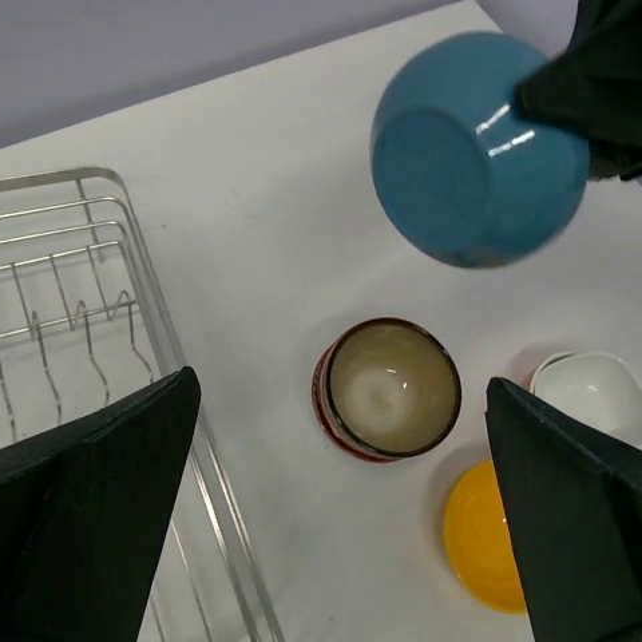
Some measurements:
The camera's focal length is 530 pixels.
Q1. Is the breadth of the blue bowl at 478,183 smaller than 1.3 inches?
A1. Nope

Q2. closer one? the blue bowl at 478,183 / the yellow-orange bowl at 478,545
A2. blue bowl

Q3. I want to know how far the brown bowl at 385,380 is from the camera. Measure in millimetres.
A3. 463

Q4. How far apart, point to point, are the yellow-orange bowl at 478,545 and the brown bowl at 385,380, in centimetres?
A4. 17.1

